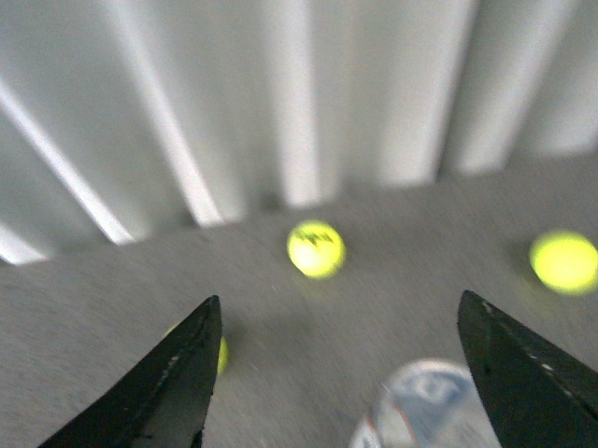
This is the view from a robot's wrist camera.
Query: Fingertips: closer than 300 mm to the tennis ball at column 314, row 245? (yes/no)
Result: No.
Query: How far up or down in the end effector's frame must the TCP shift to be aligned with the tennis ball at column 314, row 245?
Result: Down 186 mm.
